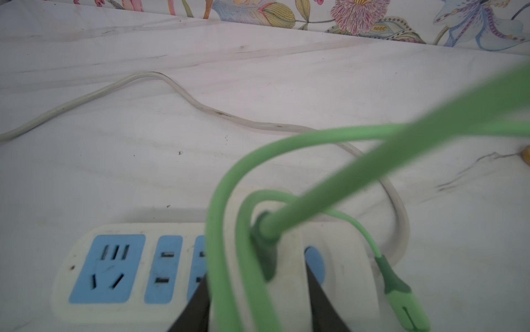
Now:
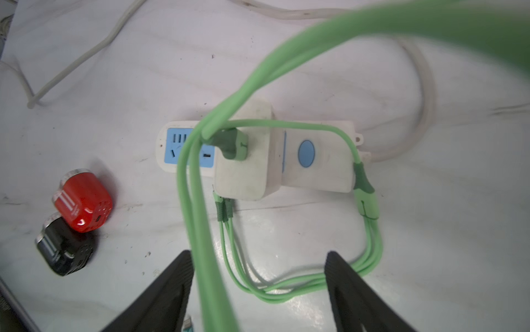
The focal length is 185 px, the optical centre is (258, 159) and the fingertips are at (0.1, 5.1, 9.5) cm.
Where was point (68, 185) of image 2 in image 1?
out of view
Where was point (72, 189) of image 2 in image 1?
out of view
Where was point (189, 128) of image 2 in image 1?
[139, 235]
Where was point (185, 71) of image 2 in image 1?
[136, 167]
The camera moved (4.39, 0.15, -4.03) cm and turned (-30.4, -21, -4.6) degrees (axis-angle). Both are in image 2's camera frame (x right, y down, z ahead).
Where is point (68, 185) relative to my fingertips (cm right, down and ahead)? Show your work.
Match in image 1: out of view, so can't triangulate
Estimated depth: about 22.4 cm
Right of the camera: about -23.1 cm
Down from the camera: about 3.0 cm
Offset = (right, down, depth) - fingertips = (-23.1, 3.0, 22.4) - (0.1, 5.1, 9.5) = (-23.2, -2.1, 12.9) cm
If I closed now, would that point be between the fingertips? no
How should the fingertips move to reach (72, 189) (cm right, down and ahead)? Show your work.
Match in image 1: out of view, so can't triangulate
Estimated depth: about 22.2 cm
Right of the camera: about -22.3 cm
Down from the camera: about 3.4 cm
Offset = (right, down, depth) - fingertips = (-22.3, 3.4, 22.2) - (0.1, 5.1, 9.5) = (-22.4, -1.7, 12.7) cm
If I closed now, would that point be between the fingertips? no
